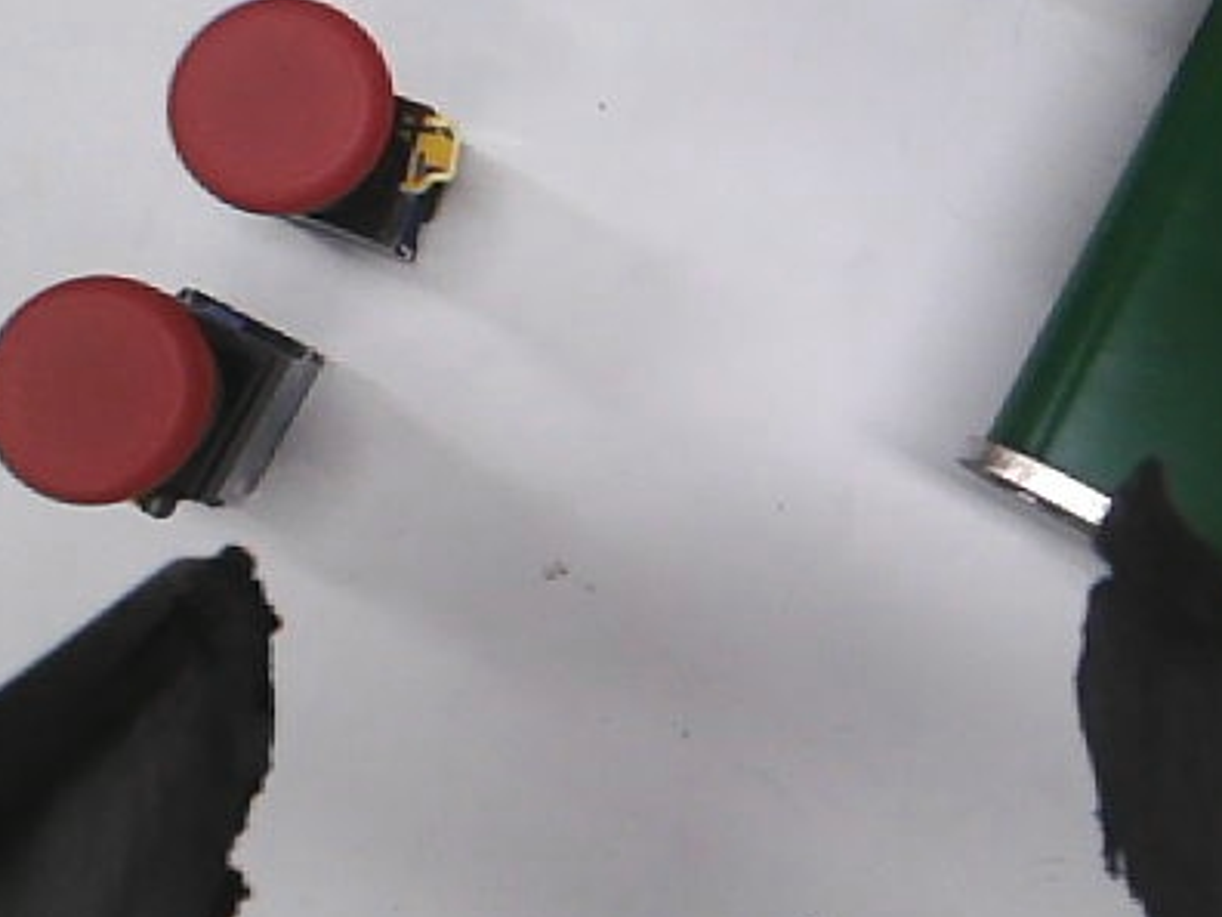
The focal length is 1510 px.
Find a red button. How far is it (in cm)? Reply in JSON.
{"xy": [282, 91], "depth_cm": 25.9}
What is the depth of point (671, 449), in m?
0.324
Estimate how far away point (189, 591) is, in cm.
11.1
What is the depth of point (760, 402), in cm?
32.5
